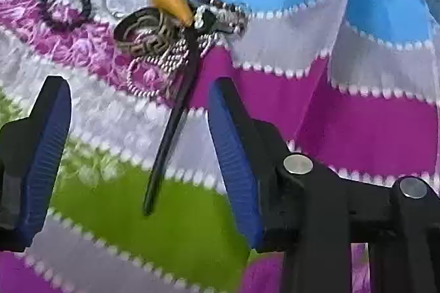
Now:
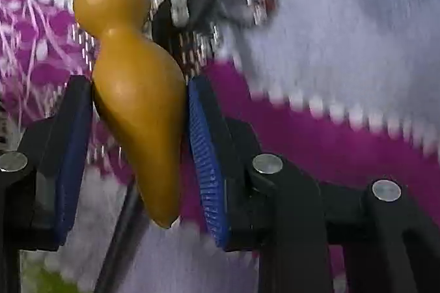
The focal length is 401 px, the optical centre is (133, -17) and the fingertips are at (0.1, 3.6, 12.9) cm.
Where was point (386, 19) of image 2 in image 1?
[299, 25]
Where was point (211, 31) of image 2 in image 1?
[213, 34]
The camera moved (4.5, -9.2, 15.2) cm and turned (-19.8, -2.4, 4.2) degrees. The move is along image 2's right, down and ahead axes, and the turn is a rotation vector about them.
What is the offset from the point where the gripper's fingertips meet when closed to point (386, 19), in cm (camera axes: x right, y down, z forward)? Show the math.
In image 1: (299, 25)
Lens distortion: large, but it mostly cancels out here
With the camera's turn undone = (299, 25) rotated by (19.8, 2.4, -4.2) degrees = (322, -130)
Parallax in y = -130 − 19 = -149 px
Pixels from centre = -130 − (-17) = -113 px
Depth = (focal length × move down − pixels from centre × move ahead) ÷ parallax = (401 × (-9.2) − (-113) × 15.2) ÷ (-149) = (-3689.2 − (-1717.6)) ÷ (-149) = -1971.6 ÷ (-149) = 13.2 cm
Right of the camera ≈ 9.8 cm
Down from the camera ≈ 1.4 cm
From the fingertips = (right, down, depth) − fingertips = (9.8, 1.4, 13.2) − (0.1, 3.6, 12.9) = (9.7, -2.2, 0.3) cm
Between the fingers? no
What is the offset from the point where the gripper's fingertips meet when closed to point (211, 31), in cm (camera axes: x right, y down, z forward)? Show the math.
In image 1: (213, 34)
Lens distortion: small
With the camera's turn undone = (213, 34) rotated by (19.8, 2.4, -4.2) degrees = (231, -113)
Parallax in y = -113 − 31 = -144 px
Pixels from centre = -113 − (-17) = -96 px
Depth = (focal length × move down − pixels from centre × move ahead) ÷ parallax = (401 × (-9.2) − (-96) × 15.2) ÷ (-144) = (-3689.2 − (-1459.2)) ÷ (-144) = -2230 ÷ (-144) = 15.5 cm
Right of the camera = (x − centre x) × depth ÷ focal length = (211 − 133) × 15.5 ÷ 401 = 3.0 cm
Down from the camera = (y − centre y) × depth ÷ focal length = (31 − (-17)) × 15.5 ÷ 401 = 1.9 cm
From the fingertips = (right, down, depth) − fingertips = (3.0, 1.9, 15.5) − (0.1, 3.6, 12.9) = (2.9, -1.7, 2.6) cm
Between the fingers? no
